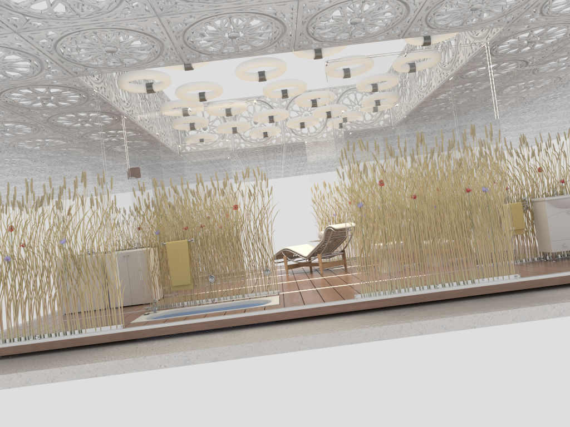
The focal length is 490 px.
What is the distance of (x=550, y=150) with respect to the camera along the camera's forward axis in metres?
6.63

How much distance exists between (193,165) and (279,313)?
7.93 ft

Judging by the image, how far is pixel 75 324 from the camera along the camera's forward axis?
5.23 meters

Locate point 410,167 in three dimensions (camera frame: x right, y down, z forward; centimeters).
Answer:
(136, -50, 533)

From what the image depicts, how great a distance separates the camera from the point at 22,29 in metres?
4.17

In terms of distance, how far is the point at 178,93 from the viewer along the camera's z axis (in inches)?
286

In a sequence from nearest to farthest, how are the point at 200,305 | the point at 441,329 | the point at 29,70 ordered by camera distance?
1. the point at 441,329
2. the point at 29,70
3. the point at 200,305

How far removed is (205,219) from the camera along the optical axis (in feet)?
21.4

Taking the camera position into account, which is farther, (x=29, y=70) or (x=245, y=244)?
(x=245, y=244)

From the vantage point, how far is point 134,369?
14.9 ft

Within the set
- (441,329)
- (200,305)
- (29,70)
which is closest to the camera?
(441,329)

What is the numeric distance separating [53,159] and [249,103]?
2.55 m

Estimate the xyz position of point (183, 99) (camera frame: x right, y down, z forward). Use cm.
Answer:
(-154, -175, 755)

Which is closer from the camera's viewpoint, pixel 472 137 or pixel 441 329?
pixel 441 329

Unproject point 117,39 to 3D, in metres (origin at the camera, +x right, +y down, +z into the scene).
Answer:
(-1.57, -1.62, 4.61)

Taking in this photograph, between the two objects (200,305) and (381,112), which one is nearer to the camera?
(381,112)

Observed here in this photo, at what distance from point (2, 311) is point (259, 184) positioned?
10.8ft

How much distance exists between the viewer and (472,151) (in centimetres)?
535

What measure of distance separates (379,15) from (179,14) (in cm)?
191

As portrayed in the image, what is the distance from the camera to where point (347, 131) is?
5337 millimetres

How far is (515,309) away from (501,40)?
131 inches

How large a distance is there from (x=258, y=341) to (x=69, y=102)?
324 centimetres

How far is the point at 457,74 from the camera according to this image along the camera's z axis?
17.6 ft
